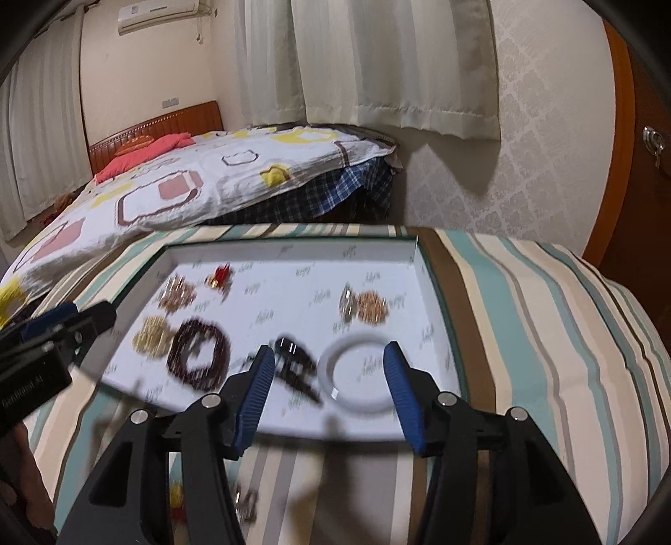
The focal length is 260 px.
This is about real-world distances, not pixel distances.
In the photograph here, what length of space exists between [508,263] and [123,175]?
1.897m

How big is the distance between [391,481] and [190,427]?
0.127 meters

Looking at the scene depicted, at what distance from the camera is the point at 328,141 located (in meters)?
0.779

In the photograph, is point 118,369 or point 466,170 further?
point 466,170

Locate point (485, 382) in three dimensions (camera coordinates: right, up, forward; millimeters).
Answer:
(124, -74, 164)

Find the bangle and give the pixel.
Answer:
[356, 373]

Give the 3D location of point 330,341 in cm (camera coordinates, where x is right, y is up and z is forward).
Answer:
(0.3, -4.5, 21.1)

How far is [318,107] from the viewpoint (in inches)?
36.07

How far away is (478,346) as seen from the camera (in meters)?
0.190

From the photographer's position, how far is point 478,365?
0.176 meters

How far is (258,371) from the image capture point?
95 millimetres

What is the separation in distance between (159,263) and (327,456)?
0.307 metres

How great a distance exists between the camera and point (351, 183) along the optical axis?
2.393 ft

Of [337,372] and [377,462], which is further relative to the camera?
[337,372]

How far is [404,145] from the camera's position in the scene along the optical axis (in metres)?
0.786

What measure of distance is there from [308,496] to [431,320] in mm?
171

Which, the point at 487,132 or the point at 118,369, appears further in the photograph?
the point at 487,132

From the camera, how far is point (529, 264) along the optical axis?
0.283 meters
